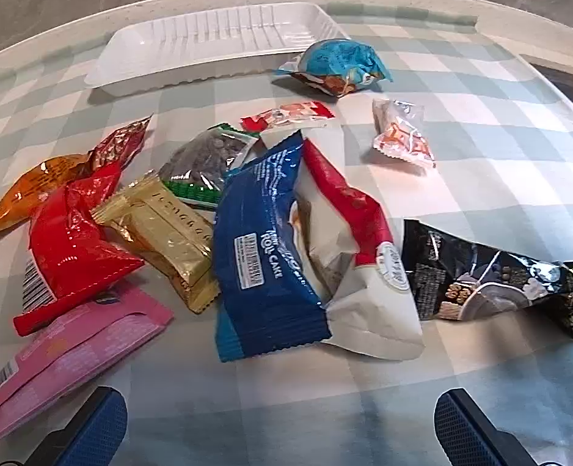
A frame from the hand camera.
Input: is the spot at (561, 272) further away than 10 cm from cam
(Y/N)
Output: Y
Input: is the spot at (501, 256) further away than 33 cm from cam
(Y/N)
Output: N
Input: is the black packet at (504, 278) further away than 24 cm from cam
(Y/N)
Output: N
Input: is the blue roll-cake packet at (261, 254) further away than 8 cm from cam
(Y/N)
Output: Y
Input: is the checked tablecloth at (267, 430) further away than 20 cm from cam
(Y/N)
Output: N
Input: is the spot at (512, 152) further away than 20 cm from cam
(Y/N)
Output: Y
